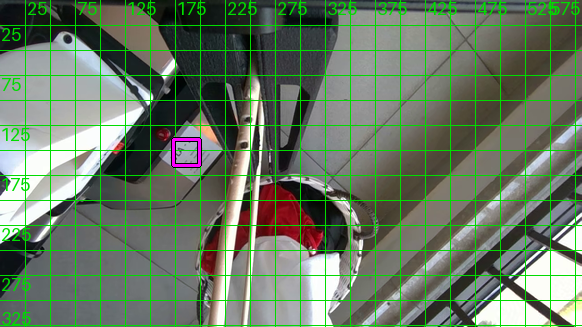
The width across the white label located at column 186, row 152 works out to 10.2 cm.
